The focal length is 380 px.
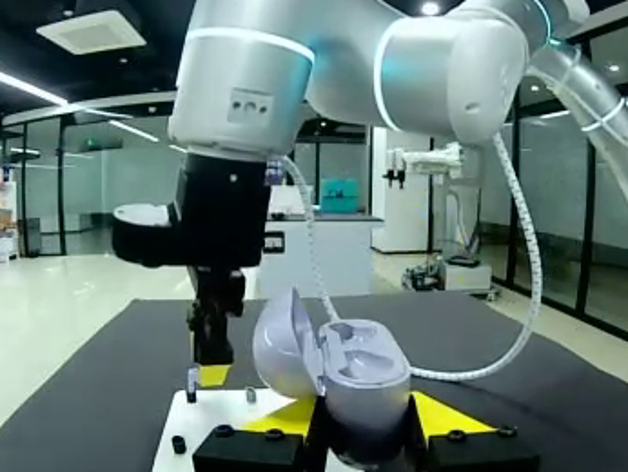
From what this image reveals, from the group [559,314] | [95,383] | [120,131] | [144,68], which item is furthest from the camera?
[120,131]

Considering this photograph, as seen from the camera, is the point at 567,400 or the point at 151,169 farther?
the point at 151,169

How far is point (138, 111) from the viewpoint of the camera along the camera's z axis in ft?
15.486

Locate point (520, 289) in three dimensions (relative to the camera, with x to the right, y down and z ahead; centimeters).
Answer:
(180.3, 46.8, 300.0)

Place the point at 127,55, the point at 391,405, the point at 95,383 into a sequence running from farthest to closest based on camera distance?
the point at 127,55 → the point at 95,383 → the point at 391,405

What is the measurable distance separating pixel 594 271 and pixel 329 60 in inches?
109.12

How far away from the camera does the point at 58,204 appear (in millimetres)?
4636

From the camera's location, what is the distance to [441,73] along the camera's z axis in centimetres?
23.1

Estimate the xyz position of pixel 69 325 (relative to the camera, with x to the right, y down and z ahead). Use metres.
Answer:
(-1.699, 0.572, 2.181)

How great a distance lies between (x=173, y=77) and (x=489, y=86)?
191.91 inches

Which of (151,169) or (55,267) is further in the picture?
(151,169)

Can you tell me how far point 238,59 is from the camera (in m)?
0.221

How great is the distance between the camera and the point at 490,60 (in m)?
0.227

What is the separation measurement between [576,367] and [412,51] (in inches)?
16.06

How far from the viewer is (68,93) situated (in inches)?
167.44

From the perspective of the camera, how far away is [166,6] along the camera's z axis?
2.785 metres

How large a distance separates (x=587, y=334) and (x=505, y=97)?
2.383 m

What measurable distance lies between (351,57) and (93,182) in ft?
17.959

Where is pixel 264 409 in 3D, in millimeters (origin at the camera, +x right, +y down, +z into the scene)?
(-51, 158, 326)

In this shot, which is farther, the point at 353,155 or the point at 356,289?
the point at 353,155

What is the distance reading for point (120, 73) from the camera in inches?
157.00

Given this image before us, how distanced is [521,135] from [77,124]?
5.639 metres

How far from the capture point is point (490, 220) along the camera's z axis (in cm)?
351.7
